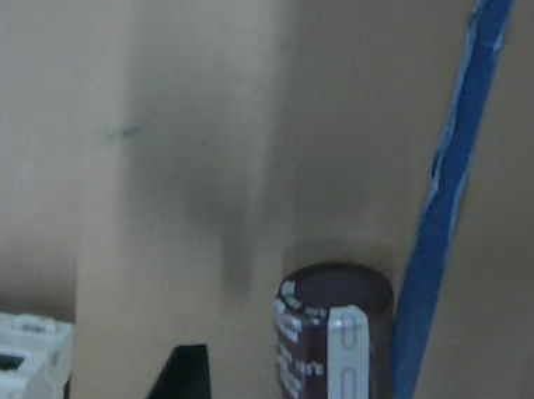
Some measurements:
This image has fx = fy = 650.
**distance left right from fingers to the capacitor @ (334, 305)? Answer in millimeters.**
left 17

